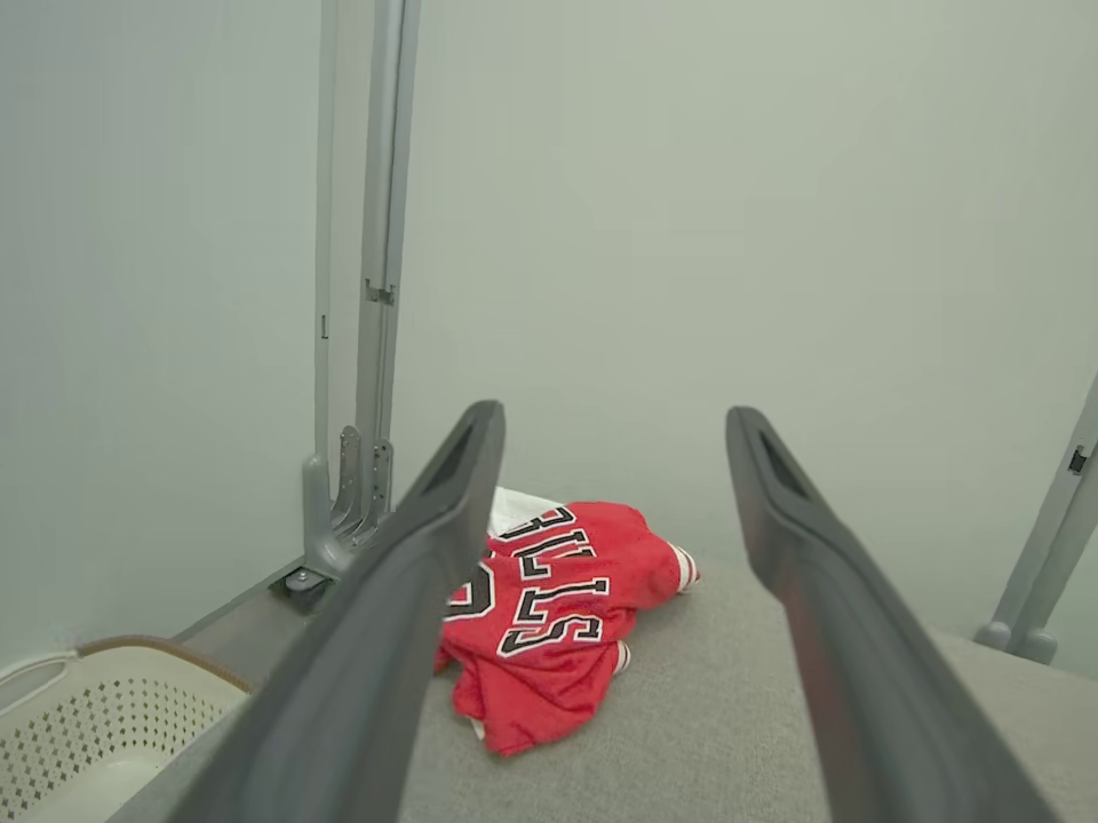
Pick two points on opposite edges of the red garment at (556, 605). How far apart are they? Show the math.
Actual size ≈ 18.1 cm
Endpoints: (471, 718), (631, 509)
Size in the image = √((631 - 471)² + (718 - 509)²) = 263 px
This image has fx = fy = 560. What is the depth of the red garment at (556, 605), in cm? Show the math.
Distance from the camera = focal length × actual size / size in the image = 560 × 18.1 / 263 = 38.5 cm
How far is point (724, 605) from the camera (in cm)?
43.9
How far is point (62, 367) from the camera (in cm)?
48.0
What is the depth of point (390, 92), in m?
0.630
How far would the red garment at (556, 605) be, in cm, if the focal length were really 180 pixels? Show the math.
Distance from the camera = focal length × actual size / size in the image = 180 × 18.1 / 263 = 12.4 cm
